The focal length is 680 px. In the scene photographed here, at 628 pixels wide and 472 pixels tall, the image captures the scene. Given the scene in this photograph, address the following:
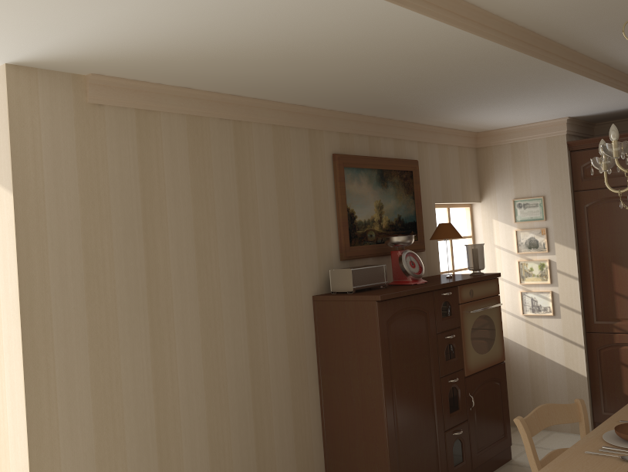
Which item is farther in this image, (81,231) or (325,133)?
(325,133)

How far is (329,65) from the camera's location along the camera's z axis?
10.5ft

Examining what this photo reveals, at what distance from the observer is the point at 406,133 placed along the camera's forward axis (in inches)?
198

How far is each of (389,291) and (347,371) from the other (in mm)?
528

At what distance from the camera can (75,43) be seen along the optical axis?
2621 mm

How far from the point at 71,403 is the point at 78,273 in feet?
1.82

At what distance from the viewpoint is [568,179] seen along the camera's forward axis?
5370 millimetres

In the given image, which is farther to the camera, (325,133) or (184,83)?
(325,133)

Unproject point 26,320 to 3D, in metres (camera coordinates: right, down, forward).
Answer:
(-1.17, 0.35, 2.83)

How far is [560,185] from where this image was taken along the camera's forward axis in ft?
17.8

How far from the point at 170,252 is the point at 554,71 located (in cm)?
226

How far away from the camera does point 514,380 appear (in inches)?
227

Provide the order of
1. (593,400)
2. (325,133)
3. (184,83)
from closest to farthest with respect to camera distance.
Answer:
(184,83)
(325,133)
(593,400)

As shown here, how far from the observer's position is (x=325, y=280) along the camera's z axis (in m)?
4.26

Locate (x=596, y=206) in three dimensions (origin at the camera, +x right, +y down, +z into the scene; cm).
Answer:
(220, -23, 528)

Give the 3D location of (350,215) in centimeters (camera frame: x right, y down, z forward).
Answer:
(24, -13, 446)

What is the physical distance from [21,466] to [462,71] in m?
2.75

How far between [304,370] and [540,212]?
2.59 m

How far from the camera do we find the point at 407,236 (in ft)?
14.6

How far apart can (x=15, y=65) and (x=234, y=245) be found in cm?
141

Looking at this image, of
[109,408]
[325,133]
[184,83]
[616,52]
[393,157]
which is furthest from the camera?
[393,157]

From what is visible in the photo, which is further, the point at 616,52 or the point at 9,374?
the point at 616,52

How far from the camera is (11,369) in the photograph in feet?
9.44
